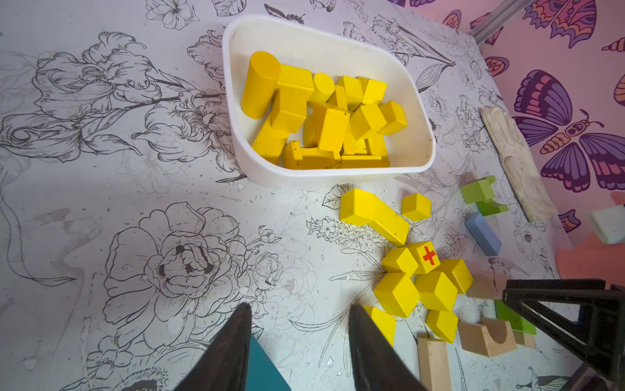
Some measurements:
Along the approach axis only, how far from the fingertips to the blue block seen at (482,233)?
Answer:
About 21 centimetres, forward only.
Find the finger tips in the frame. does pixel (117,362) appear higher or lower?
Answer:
Pixel (117,362) is lower in the frame.
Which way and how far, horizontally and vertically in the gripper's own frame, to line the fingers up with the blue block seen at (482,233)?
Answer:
It's 28 centimetres right and 12 centimetres down in the gripper's frame.
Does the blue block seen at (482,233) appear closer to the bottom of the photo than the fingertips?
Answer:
No.
